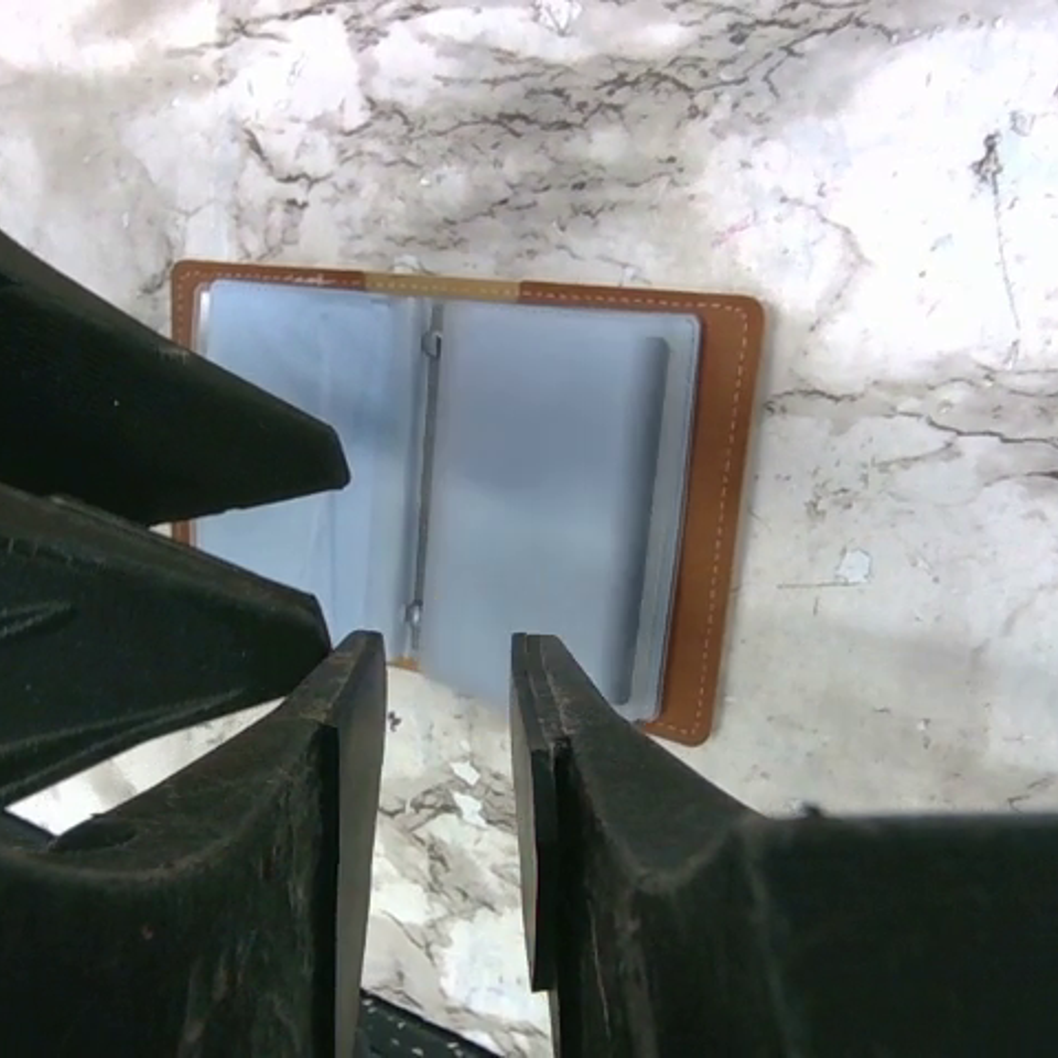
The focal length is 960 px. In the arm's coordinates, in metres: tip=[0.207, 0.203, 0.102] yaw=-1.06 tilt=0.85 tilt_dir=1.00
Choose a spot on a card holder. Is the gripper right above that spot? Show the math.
Card holder: pixel (516, 402)
Spot straight below the gripper: (642, 560)
Error right in the picture ≈ -0.033 m
Error up in the picture ≈ 0.038 m
Picture right, in the arm's axes = (cos(yaw), sin(yaw)) = (cos(-1.06), sin(-1.06)) = (0.489, -0.872)
Picture up, in the arm's axes = (-sin(yaw), cos(yaw)) = (0.872, 0.489)
Move = error right × picture right + error up × picture up = -0.033 × (0.489, -0.872) + 0.038 × (0.872, 0.489) = (0.017, 0.047) m
New position = tip + move = (0.207, 0.203) + (0.017, 0.047) = (0.224, 0.250) m
Distance to move = √(0.017² + 0.047²) = 0.050 m
Lined up (within 0.02 m)? 0.050 ≥ 0.02, so no
